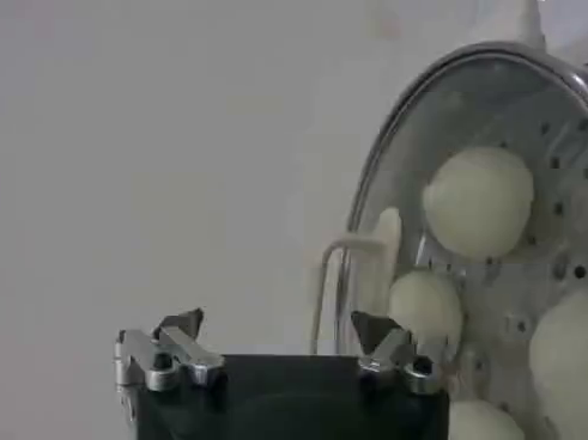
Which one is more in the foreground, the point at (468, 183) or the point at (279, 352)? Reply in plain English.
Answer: I'd say the point at (468, 183).
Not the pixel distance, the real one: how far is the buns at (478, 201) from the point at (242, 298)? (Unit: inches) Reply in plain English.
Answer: Around 14.2 inches.
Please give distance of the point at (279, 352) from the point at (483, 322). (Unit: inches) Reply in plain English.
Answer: Just about 13.4 inches.
